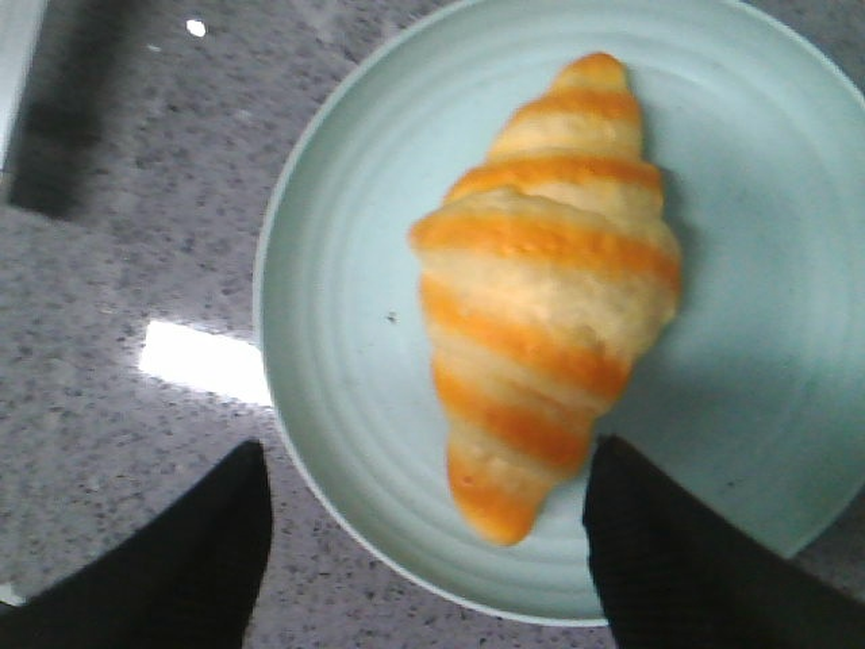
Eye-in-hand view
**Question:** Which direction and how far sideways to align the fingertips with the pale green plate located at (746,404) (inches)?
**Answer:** right: 3.9in

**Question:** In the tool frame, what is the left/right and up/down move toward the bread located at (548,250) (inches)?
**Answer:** right: 1.2in and up: 0.8in

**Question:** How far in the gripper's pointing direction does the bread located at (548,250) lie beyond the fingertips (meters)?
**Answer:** about 0.080m

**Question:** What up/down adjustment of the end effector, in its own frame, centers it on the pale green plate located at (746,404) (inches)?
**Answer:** down: 1.3in

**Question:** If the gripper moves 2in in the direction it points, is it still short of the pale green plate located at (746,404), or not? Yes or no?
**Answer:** yes

